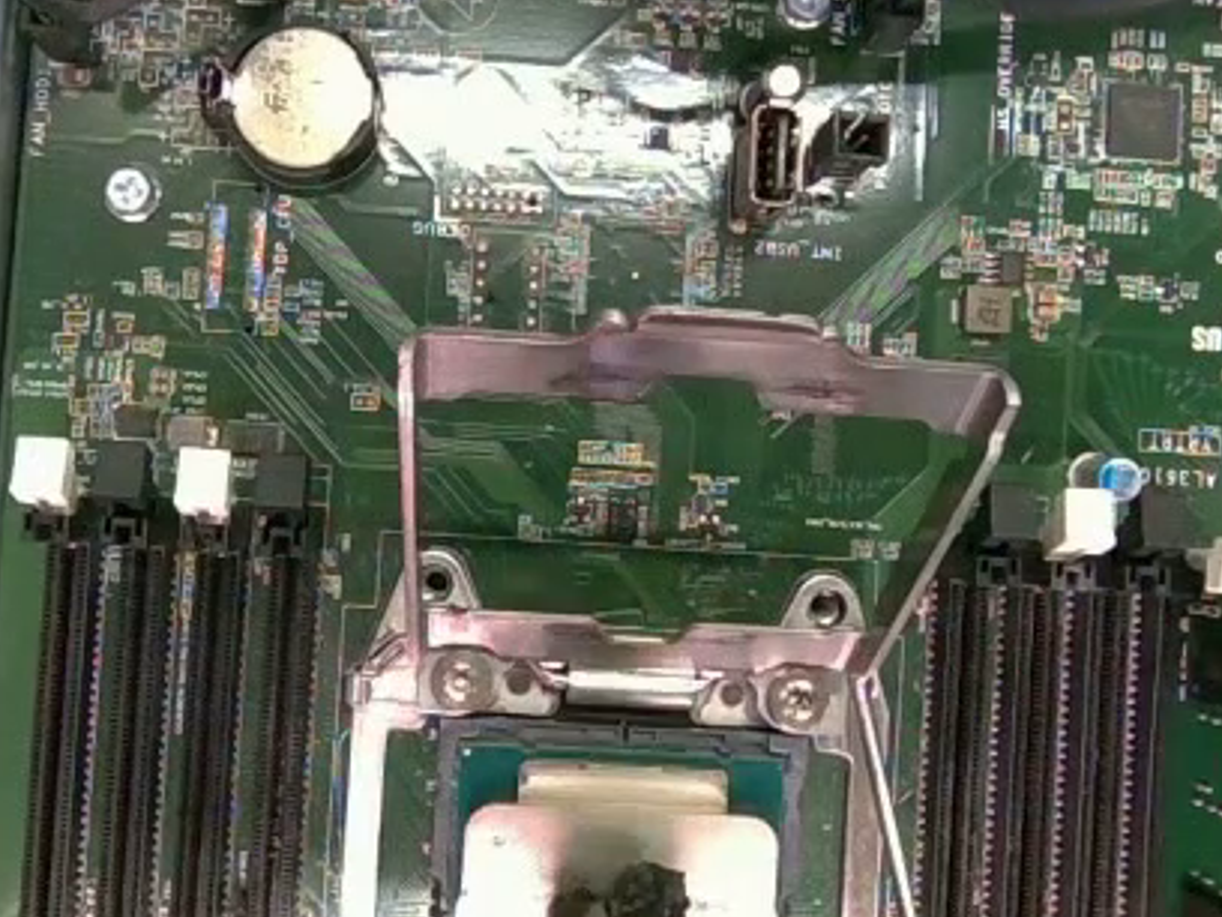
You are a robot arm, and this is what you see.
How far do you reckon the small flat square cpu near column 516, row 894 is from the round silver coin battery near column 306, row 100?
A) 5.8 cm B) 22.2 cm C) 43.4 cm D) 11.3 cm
D)

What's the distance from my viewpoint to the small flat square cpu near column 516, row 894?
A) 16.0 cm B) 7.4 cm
A)

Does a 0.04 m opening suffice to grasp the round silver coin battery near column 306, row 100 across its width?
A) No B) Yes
B)

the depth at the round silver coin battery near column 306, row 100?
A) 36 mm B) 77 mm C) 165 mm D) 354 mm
C)

